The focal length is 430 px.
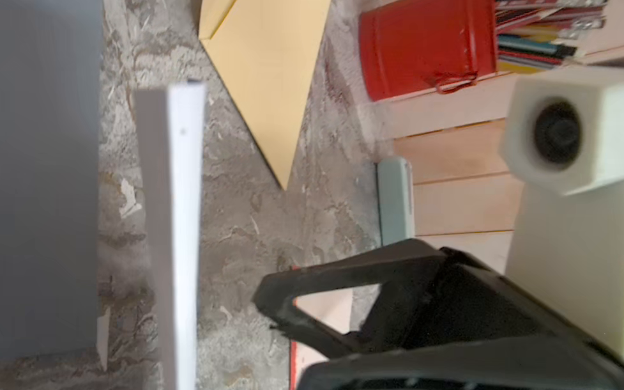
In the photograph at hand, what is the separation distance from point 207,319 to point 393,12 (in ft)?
1.277

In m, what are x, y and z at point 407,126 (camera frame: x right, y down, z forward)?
(0.123, -0.086, 0.680)

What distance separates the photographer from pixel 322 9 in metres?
0.380

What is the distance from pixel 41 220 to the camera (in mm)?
113

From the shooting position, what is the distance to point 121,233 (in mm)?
145

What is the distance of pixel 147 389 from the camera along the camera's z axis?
0.491 ft

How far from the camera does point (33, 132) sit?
11.4cm

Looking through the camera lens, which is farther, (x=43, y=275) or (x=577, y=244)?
(x=577, y=244)

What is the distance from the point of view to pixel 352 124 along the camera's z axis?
0.444 meters

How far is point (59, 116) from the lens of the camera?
123mm

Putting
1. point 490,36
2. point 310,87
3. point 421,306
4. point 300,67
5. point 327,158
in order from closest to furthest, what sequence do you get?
point 421,306 < point 300,67 < point 310,87 < point 327,158 < point 490,36

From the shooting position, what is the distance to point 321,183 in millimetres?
351

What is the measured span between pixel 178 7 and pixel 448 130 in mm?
530

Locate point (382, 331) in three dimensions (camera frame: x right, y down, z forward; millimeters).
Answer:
(28, 55, 194)

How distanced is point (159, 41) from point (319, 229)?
0.641 feet

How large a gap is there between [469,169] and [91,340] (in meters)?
0.609

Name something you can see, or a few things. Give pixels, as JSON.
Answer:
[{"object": "paper", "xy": [179, 276]}]

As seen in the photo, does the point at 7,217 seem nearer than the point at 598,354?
Yes
